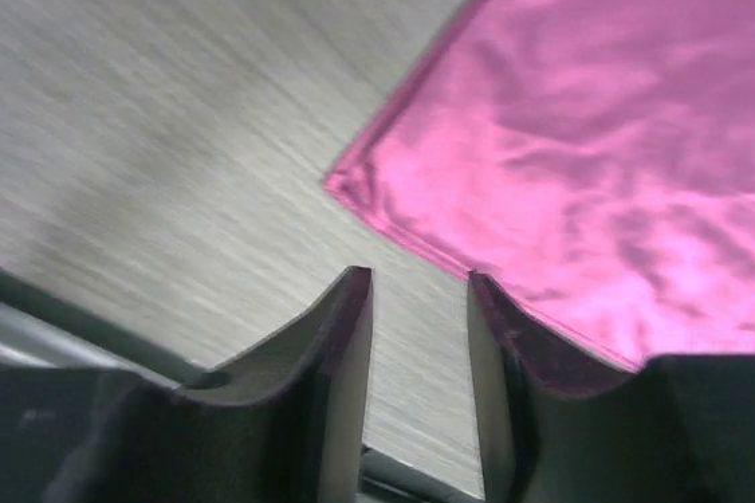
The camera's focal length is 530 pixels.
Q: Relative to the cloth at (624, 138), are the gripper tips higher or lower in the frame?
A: lower
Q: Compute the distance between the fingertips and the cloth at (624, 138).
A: 5.1 inches
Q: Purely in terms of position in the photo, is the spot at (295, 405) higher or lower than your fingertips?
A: lower
